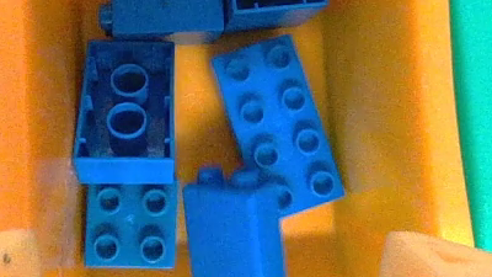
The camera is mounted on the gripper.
Operator: With the blue brick at (123, 147) as the goal, is the required motion of the blue lego at (273, 116) to the left or to the right in the image?
Robot: left
Operator: Fingers open to 5 centimeters. Is the blue brick at (123, 147) narrow enough for them? Answer yes or no.
Robot: yes
Operator: Is the blue lego at (273, 116) under 1.5 centimeters across? Answer yes or no.
Robot: no
